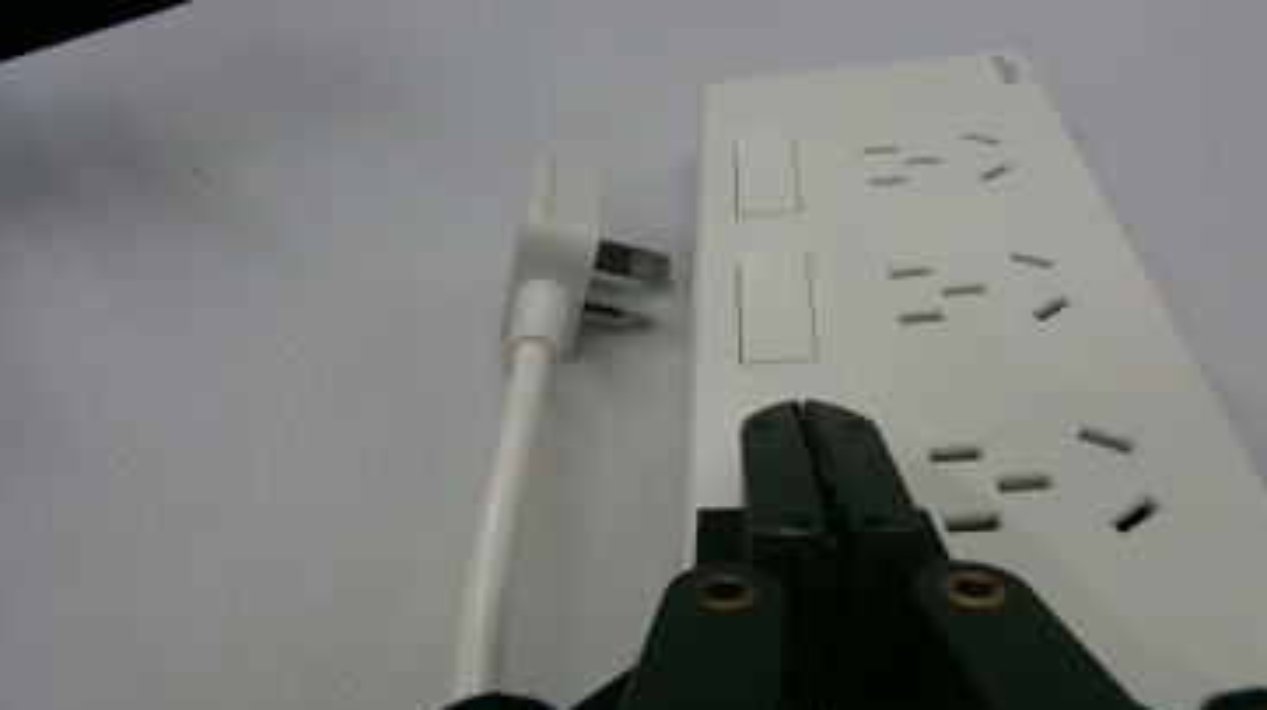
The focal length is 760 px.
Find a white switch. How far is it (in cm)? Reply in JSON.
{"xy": [778, 316], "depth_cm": 14.1}
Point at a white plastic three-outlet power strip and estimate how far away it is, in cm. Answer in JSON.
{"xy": [925, 292], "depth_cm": 14.2}
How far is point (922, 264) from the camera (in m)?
0.147
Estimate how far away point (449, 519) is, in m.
0.151
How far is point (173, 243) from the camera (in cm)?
22.6
